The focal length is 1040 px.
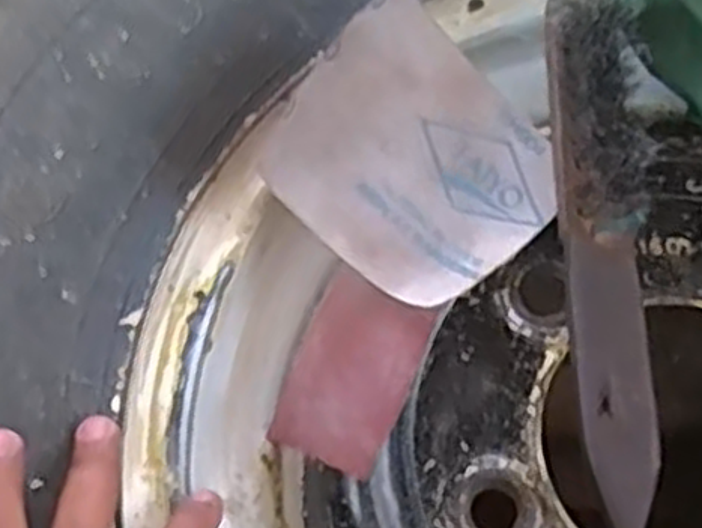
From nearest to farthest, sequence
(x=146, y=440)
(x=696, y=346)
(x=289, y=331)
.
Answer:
(x=146, y=440) < (x=289, y=331) < (x=696, y=346)

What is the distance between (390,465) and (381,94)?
153mm

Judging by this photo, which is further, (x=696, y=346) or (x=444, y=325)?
(x=696, y=346)

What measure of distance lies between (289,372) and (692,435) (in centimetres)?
25.9

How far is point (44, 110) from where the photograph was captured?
0.432 metres

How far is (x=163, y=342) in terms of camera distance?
0.432 metres

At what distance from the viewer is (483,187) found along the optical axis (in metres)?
0.451

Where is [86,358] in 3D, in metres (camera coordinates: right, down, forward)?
(-0.103, 0.037, 0.413)

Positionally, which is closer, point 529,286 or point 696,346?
point 529,286

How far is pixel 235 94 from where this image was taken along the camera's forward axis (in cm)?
45.6

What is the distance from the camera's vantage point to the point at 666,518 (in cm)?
58.9

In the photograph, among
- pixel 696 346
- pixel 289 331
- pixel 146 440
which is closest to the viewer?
pixel 146 440

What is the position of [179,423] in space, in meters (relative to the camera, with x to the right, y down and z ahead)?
(-0.069, 0.064, 0.423)

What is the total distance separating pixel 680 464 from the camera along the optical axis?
591mm

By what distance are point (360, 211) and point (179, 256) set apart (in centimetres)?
7.8

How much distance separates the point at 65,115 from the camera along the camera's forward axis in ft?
1.420

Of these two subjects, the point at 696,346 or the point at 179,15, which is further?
the point at 696,346

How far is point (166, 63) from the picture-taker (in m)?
0.445

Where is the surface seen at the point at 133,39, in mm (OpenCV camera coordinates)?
(-92, -95, 444)

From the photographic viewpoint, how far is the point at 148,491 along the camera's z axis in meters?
0.411

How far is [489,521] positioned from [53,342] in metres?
0.186

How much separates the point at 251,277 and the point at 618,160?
169 mm

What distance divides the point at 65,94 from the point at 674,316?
0.363 metres
